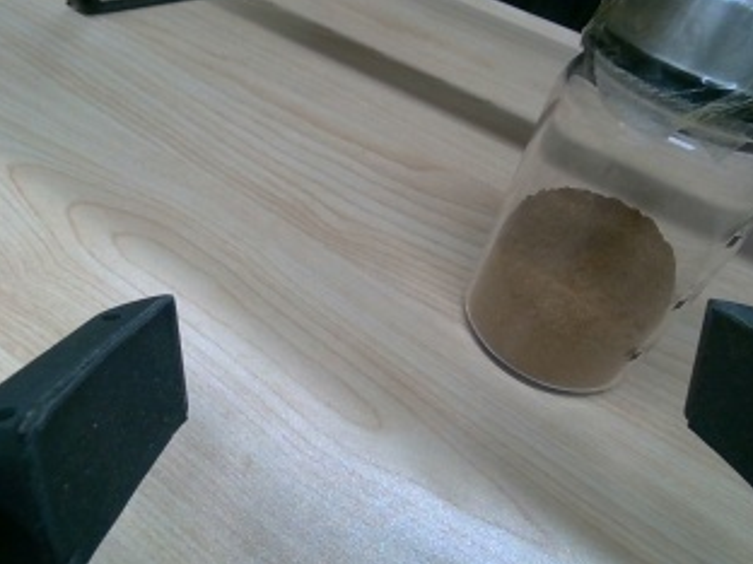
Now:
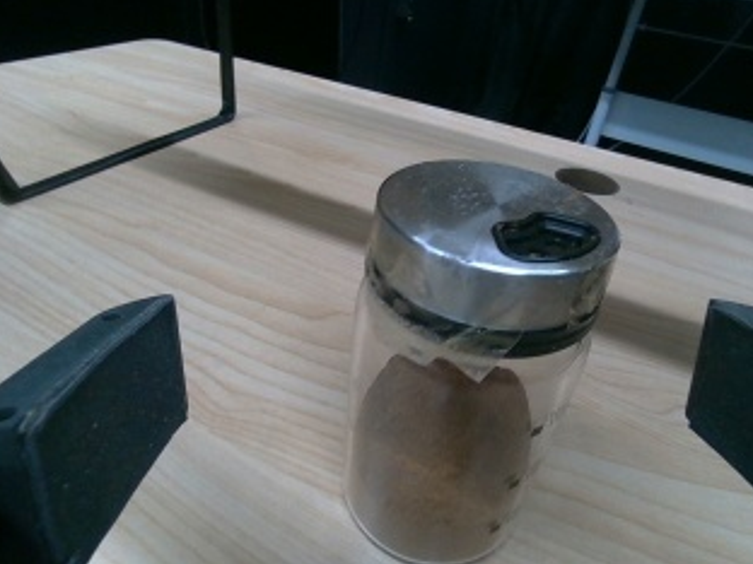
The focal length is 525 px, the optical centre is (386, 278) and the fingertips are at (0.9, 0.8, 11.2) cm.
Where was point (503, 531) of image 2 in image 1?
[631, 365]
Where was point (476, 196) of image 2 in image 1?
out of view
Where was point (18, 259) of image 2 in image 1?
[104, 65]
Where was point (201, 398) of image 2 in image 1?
[313, 218]
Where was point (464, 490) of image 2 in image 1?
[610, 315]
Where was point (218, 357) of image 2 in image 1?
[324, 186]
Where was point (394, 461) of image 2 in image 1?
[538, 280]
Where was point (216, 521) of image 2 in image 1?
[341, 323]
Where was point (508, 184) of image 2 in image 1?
out of view
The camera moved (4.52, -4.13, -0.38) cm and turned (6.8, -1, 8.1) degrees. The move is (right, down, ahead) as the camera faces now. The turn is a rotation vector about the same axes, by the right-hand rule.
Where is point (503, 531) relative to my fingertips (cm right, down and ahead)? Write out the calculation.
Match in image 1: (631, 365)
Lens distortion: small
Corrected for the turn = (631, 365) rotated by (-6.8, 1, -8.1) degrees = (663, 394)
Disparity in x = 663 - 503 = 160 px
Pixels from centre = 663 - 386 = 277 px
Depth = (focal length * move right - pixels from centre * move ahead) / disparity = (525 * 4.52 - 277 * (-0.38)) / 160 = (2373 - (-105.26)) / 160 = 2478.26 / 160 = 15.5 cm
Right of the camera = (x - centre x) * depth / focal length = (503 - 386) * 15.5 / 525 = 3.5 cm
Down from the camera = (y - centre y) * depth / focal length = (531 - 278) * 15.5 / 525 = 7.5 cm
Offset = (right, down, depth) - fingertips = (3.5, 7.5, 15.5) - (0.9, 0.8, 11.2) = (2.6, 6.7, 4.3) cm
Would closing now pinch that exact spot? no
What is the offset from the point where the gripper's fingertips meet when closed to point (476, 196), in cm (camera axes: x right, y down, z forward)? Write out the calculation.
Match in image 1: out of view, so can't triangulate
Depth by eye ~ 11.9 cm
Right of the camera = (x - centre x) * depth / focal length = (476 - 386) * 11.9 / 525 = 2.0 cm
Down from the camera = (y - centre y) * depth / focal length = (196 - 278) * 11.9 / 525 = -1.9 cm
Offset = (right, down, depth) - fingertips = (2.0, -1.9, 11.9) - (0.9, 0.8, 11.2) = (1.1, -2.7, 0.7) cm
Would closing now pinch that exact spot? no
